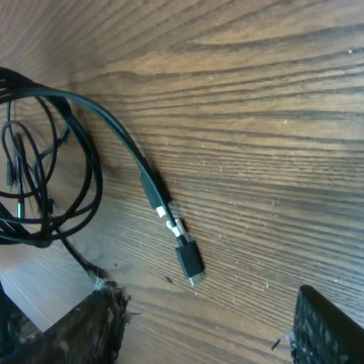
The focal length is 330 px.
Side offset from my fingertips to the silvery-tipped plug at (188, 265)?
18 millimeters to the left.
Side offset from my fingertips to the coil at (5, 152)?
267 millimeters to the left.
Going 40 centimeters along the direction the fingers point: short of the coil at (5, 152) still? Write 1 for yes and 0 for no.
0
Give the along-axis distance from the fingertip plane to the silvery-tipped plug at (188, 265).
101 millimeters.
